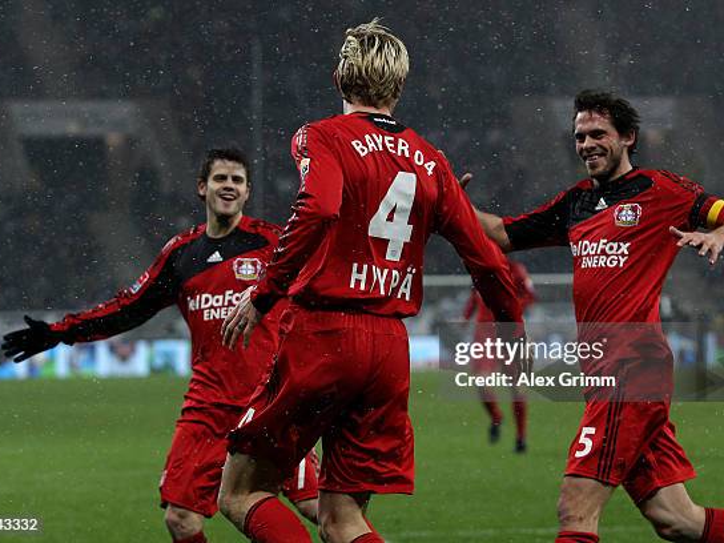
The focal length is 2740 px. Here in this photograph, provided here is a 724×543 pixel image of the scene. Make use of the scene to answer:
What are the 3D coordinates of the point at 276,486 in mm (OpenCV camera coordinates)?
(-256, 641, 8157)

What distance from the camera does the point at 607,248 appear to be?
391 inches

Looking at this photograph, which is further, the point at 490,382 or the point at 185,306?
the point at 490,382

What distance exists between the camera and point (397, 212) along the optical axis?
773cm

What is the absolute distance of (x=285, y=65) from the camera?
5638 centimetres

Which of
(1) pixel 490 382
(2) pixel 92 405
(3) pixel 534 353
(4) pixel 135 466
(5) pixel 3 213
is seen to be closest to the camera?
(3) pixel 534 353

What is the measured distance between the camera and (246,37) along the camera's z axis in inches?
2291

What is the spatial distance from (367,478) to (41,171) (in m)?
47.9

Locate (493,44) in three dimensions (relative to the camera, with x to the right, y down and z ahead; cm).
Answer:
(280, -485, 5843)

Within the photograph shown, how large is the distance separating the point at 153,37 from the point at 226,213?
47.3m

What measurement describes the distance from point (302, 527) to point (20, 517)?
9.01 m

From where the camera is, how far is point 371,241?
25.2 ft

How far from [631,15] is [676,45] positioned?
151 inches

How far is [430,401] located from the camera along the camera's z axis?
131 feet

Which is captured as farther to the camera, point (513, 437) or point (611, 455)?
point (513, 437)

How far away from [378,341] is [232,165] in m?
3.91

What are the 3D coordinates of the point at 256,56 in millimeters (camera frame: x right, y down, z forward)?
(-2122, -4310, 54878)

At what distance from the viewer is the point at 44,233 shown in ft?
176

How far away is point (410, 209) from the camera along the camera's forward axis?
7.78 metres

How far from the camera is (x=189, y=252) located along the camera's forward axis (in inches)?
452

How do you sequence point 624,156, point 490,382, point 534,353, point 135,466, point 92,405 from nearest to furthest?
point 534,353 → point 624,156 → point 490,382 → point 135,466 → point 92,405

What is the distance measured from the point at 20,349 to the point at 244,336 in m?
3.82
